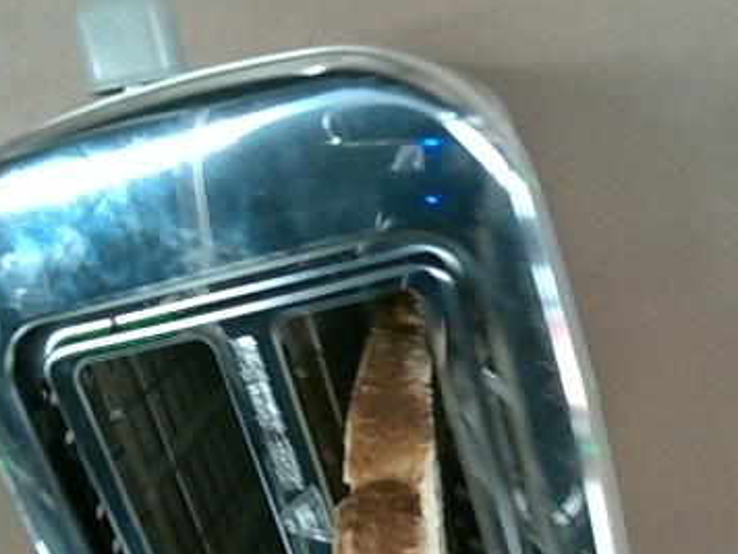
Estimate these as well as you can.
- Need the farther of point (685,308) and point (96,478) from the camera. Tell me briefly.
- Point (685,308), by depth.
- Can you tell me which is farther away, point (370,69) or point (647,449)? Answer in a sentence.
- I'd go with point (647,449).
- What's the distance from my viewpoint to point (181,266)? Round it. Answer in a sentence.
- I'd estimate 19 centimetres.
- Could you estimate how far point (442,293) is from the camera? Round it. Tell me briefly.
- Around 19 centimetres.
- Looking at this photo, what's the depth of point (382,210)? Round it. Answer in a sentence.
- It's roughly 18 centimetres from the lens.
